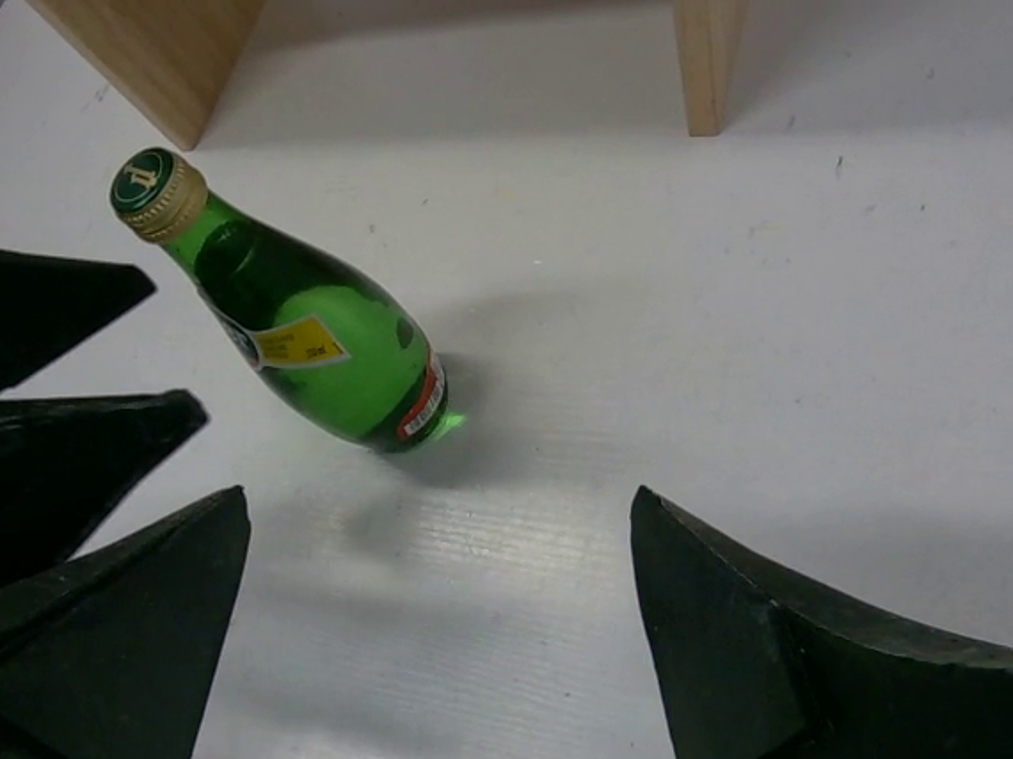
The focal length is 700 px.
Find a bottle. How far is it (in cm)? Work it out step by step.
Pixel: (322, 333)
Edge pixels: (234, 342), (324, 253)
Span in the image = sqrt((324 - 234)**2 + (342 - 253)**2) = 127 px
Physical span ~ 4.9 cm
Distance = focal length * physical span / span in the image = 700 * 4.9 / 127 = 27.0 cm
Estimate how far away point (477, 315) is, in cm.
37.7
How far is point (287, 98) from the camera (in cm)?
50.9
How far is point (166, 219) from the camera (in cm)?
21.7
